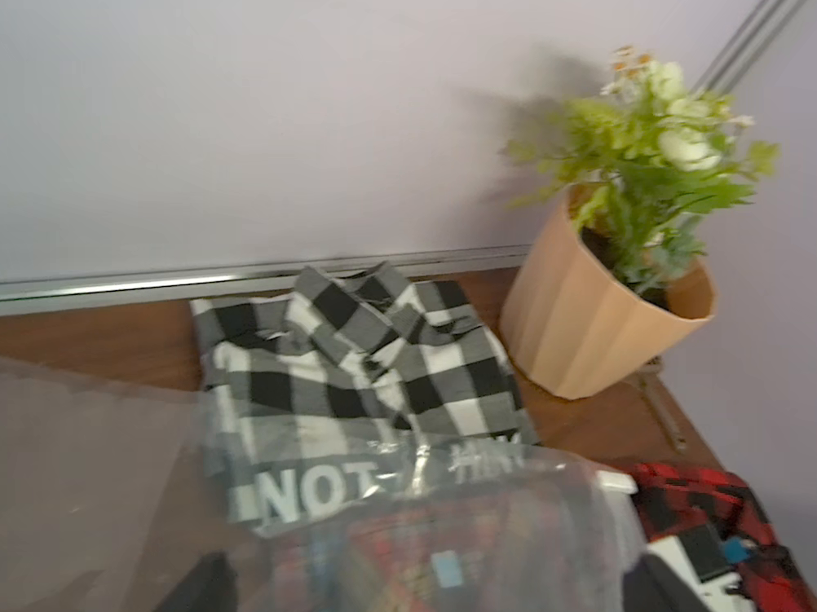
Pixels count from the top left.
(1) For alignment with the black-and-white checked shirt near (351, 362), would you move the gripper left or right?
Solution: To reach the black-and-white checked shirt, the hand has to go left.
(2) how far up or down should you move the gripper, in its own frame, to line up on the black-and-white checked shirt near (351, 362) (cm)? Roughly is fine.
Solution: The gripper's vertical error to the black-and-white checked shirt near (351, 362), expressed in its own frame, is 25 cm down.
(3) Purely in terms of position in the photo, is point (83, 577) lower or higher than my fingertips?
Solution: Point (83, 577) is lower in the photo.
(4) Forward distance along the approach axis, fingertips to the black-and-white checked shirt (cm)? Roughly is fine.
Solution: Counting only the direction the gripper points, the black-and-white checked shirt is ahead of the jaw tips by 37 cm.
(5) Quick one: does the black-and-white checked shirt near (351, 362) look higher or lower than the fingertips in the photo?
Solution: In the photo, the black-and-white checked shirt near (351, 362) appears higher than the fingertips.
